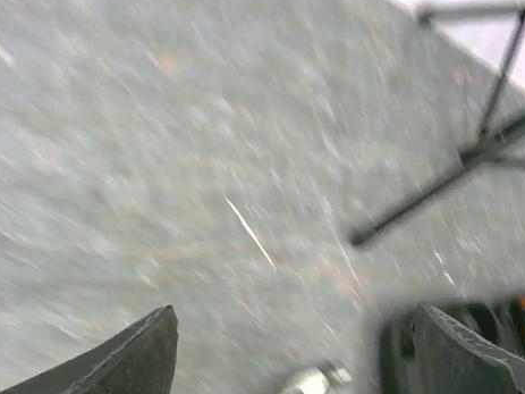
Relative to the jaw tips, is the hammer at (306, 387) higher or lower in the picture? The hammer at (306, 387) is lower in the picture.
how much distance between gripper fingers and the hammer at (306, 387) 0.272 m from the fingertips.
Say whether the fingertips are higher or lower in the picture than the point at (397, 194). In the picture, the fingertips appear lower than the point at (397, 194).
